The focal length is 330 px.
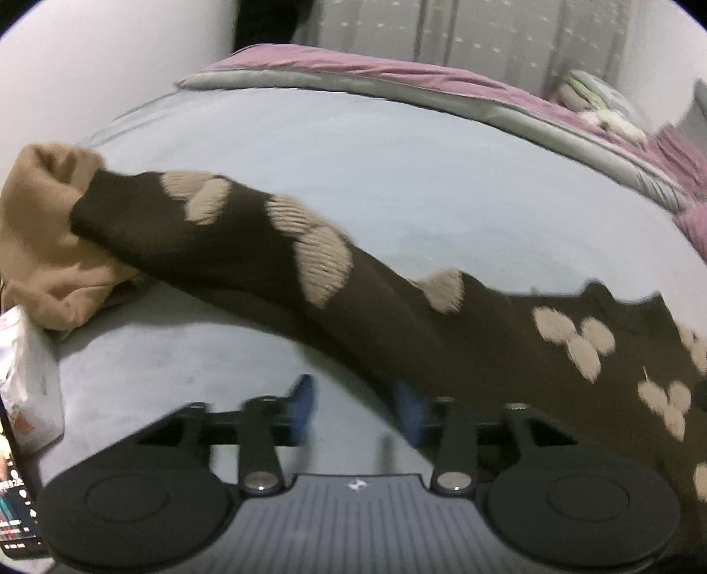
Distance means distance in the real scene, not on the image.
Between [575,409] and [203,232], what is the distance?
0.29m

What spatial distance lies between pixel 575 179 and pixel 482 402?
26.22 inches

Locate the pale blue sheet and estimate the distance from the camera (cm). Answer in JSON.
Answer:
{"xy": [376, 176], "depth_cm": 42.6}

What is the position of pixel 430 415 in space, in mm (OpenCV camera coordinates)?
(23, 35, 98)

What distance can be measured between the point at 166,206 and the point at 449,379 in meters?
0.23

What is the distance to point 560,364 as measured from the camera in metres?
0.23

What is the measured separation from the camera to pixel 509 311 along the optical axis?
0.801 feet

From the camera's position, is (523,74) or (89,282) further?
(523,74)

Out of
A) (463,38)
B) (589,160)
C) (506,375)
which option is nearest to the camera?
(506,375)

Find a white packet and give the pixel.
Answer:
(26, 389)

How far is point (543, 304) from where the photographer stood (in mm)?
263

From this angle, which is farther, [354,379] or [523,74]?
[523,74]

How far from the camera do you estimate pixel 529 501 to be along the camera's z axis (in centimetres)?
4.8

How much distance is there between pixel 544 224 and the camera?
0.40 m

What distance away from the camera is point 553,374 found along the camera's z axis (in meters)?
0.22

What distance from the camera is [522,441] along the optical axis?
70 mm

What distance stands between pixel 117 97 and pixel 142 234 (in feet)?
5.44

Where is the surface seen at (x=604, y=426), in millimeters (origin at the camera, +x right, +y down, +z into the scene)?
(194, 95, 190)

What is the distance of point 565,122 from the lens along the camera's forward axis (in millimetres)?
693

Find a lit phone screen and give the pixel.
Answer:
[13,499]

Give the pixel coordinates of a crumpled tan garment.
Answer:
(39,247)
